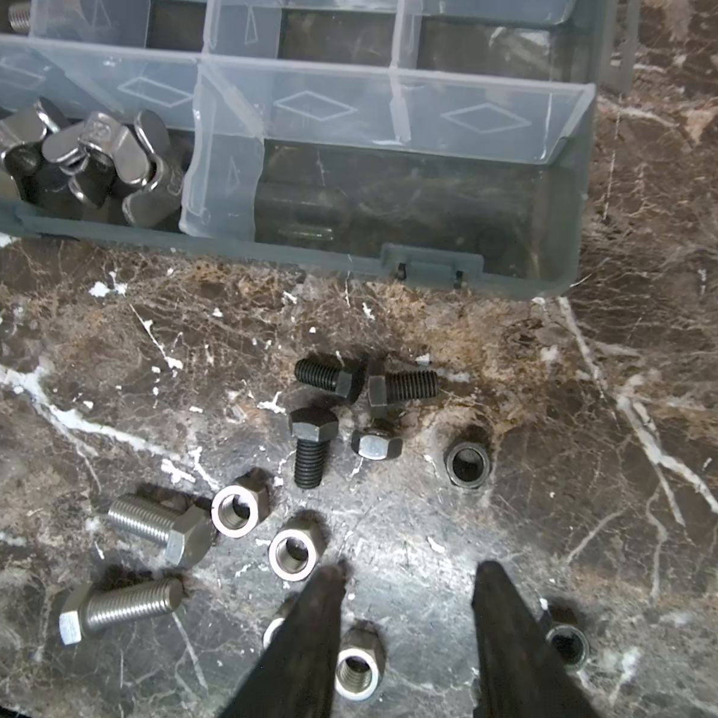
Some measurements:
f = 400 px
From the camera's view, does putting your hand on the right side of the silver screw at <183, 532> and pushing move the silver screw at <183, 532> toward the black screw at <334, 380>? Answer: no
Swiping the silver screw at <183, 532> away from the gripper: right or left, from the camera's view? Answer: left
